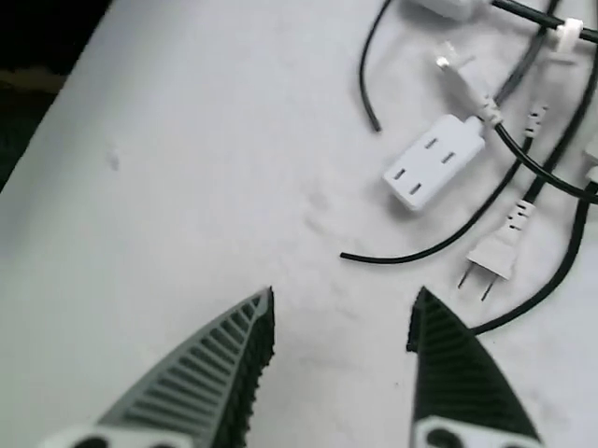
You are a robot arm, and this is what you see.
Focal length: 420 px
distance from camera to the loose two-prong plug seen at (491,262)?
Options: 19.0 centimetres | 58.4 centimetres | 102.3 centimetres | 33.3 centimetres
19.0 centimetres

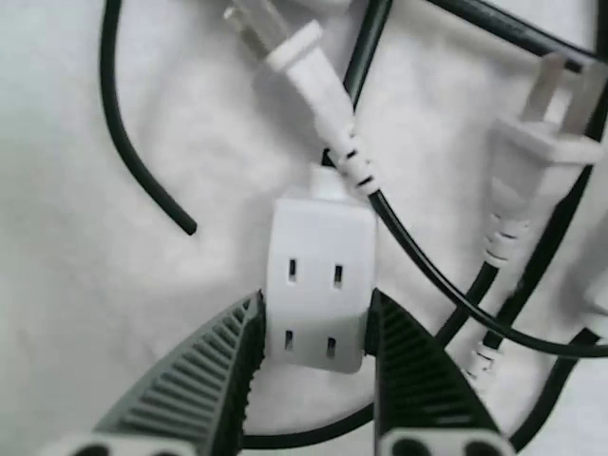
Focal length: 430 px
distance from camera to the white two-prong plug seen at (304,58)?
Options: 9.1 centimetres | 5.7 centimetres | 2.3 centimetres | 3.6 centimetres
9.1 centimetres

